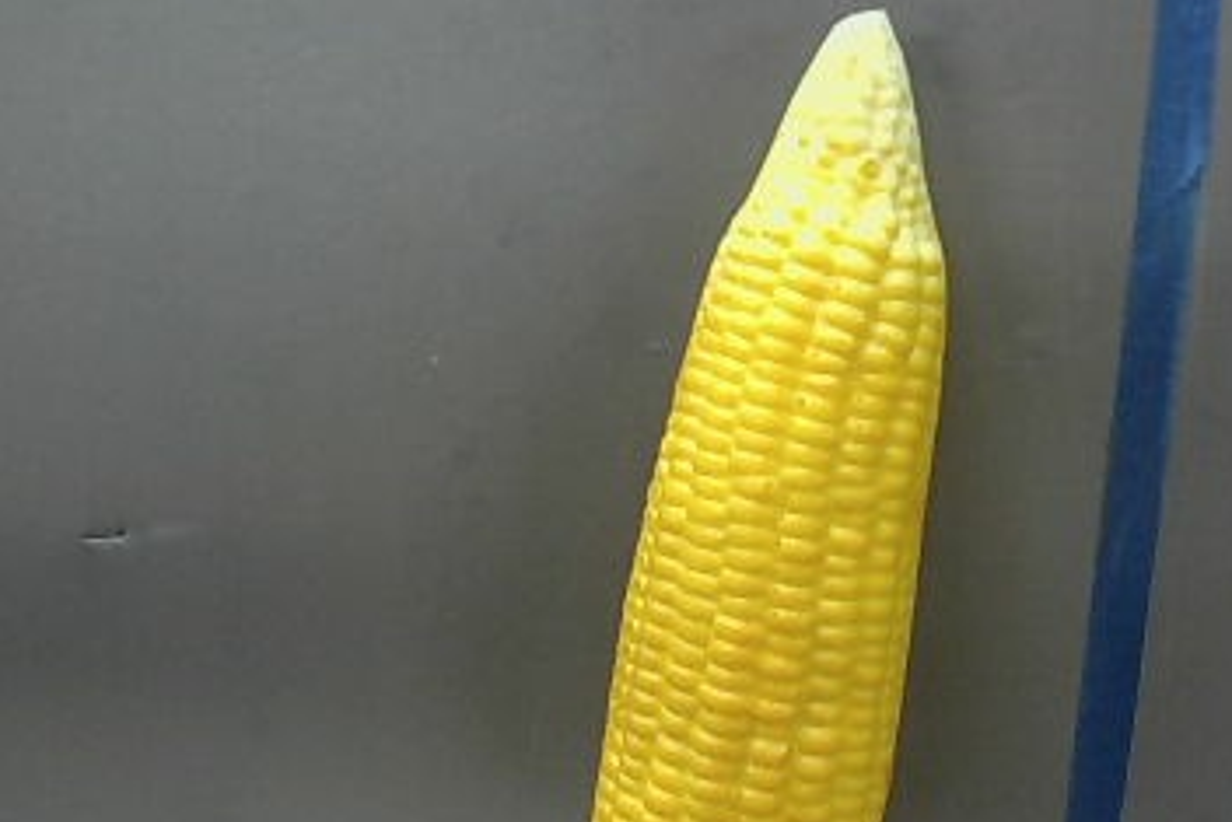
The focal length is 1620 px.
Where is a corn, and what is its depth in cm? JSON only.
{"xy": [775, 575], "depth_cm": 25.1}
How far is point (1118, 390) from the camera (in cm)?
28.2
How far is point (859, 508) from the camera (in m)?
0.251
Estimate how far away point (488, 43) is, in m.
0.290
